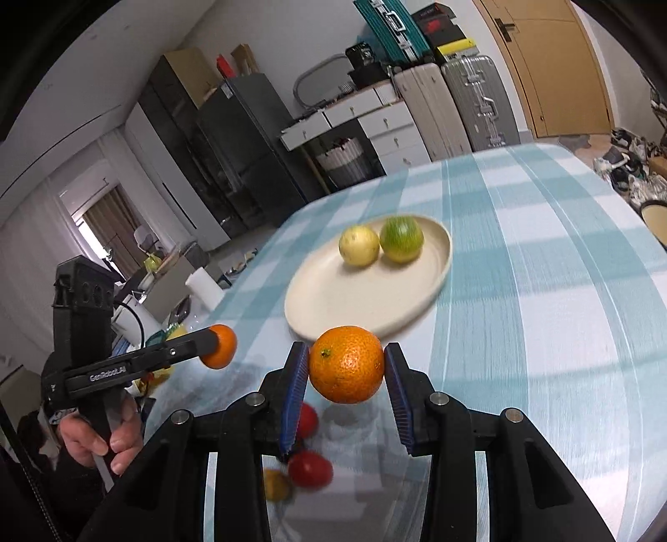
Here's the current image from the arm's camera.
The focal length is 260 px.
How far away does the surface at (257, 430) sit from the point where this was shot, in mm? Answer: About 62mm.
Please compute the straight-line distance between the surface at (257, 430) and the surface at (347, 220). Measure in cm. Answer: Around 43.3cm, point to point.
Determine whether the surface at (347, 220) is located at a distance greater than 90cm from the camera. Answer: nope
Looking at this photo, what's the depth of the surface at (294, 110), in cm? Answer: That's 187.6cm.
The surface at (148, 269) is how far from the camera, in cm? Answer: Approximately 115.2cm.
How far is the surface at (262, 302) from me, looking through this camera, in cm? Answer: Depth: 38.4cm.
